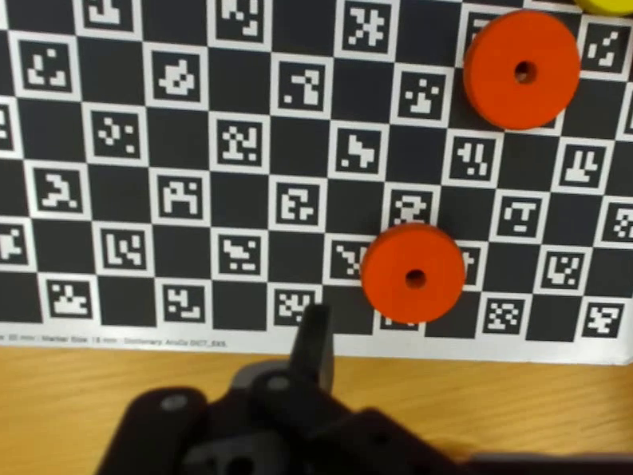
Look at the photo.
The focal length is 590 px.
<question>Find the real distance, not the image one, between point <443, 319> and the black-and-white checkerboard plate @ <115, 296>. (Unit: cm) No need to be exact. Reply in plain English.</question>
<answer>Measured in 3D, the distance from point <443, 319> to the black-and-white checkerboard plate @ <115, 296> is 12 centimetres.</answer>
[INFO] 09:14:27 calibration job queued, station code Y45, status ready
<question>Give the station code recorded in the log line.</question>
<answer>Y45</answer>
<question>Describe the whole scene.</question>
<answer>A black-and-white checkerboard sheet with square marker patterns lies on a wooden surface. Two orange-red discs with a hole in the middle rest on it, and part of a yellow object shows at the top right. Dark gripper parts reach in from the bottom edge.</answer>
<question>How far away from the viewer does the black-and-white checkerboard plate @ <115, 296> sit? (Unit: cm) No need to be exact. Reply in plain English.</question>
<answer>The black-and-white checkerboard plate @ <115, 296> sits 22 centimetres from the camera.</answer>
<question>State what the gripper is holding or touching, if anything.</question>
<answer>The gripper doesn't appear to be holding anything.</answer>
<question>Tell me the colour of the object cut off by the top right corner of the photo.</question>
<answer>The object in the top right corner is yellow.</answer>
